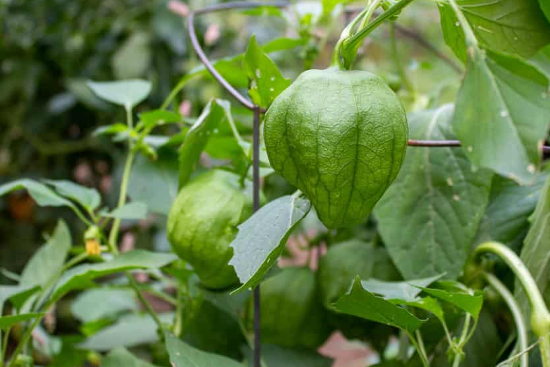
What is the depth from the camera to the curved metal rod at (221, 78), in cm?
46.4
